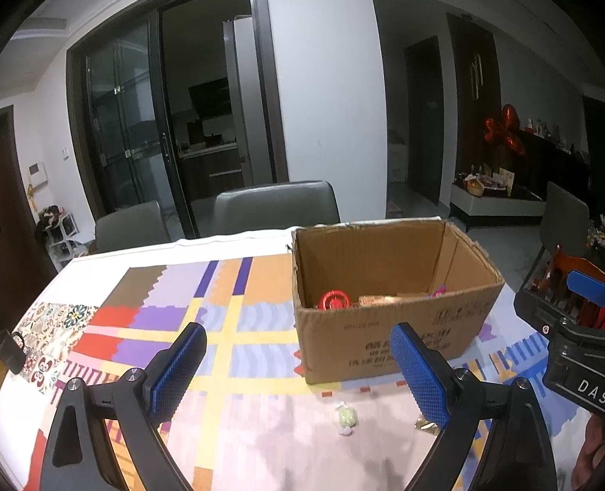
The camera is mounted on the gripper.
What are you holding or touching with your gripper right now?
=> My gripper is open and isn't holding anything.
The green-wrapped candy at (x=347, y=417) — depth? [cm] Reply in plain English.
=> From the viewpoint of this photo, the green-wrapped candy at (x=347, y=417) is 22.2 cm away.
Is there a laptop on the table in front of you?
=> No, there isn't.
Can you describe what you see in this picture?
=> An open cardboard box with a few items inside sits on a table with a colorful patterned cloth, with chairs, sliding glass doors and a dim room behind it and black gripper fingers with blue pads in front.
